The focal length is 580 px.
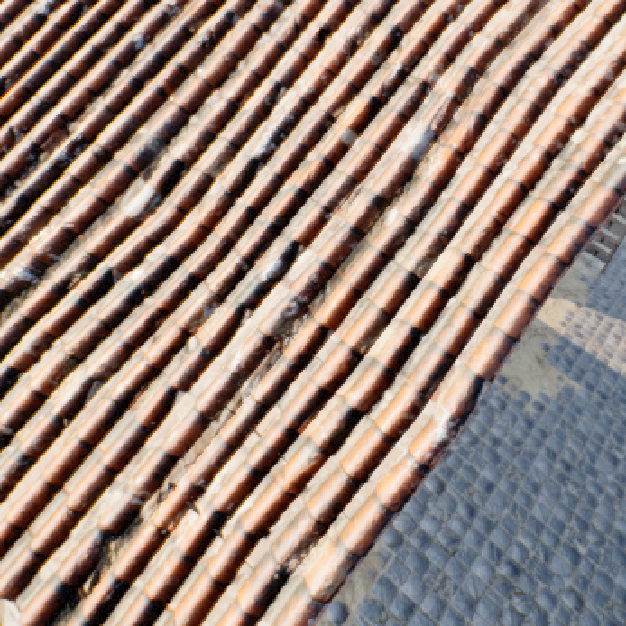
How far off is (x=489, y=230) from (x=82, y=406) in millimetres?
2123

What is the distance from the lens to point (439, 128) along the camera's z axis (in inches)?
112

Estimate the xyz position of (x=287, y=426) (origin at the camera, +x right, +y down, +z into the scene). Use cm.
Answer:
(-9, 49, 269)

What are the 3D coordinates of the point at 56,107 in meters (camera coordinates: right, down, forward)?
(-1.48, -1.24, 3.60)

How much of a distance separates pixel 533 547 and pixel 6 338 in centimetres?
631

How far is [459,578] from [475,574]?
0.22 meters

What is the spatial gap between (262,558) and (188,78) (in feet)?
8.42

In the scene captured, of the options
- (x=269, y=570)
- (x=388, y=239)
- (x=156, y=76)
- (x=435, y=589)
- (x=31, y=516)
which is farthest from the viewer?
(x=435, y=589)

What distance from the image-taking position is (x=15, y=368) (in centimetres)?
316

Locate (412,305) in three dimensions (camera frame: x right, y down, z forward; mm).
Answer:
(479, -40, 2678)

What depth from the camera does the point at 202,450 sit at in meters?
2.84

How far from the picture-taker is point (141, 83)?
3467 millimetres

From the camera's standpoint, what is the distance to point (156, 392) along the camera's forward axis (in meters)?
2.95

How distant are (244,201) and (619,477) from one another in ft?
25.1

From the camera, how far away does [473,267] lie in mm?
2633

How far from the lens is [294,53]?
3.18m

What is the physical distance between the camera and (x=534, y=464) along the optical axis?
7.98 m

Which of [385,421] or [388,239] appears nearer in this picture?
[385,421]

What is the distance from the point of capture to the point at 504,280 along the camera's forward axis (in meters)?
2.55

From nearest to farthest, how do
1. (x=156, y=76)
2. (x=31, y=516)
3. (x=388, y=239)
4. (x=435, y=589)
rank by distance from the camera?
(x=388, y=239) → (x=31, y=516) → (x=156, y=76) → (x=435, y=589)

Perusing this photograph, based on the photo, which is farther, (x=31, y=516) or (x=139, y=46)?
(x=139, y=46)

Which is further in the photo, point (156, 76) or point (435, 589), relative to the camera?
point (435, 589)

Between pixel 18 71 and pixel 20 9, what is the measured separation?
0.49m
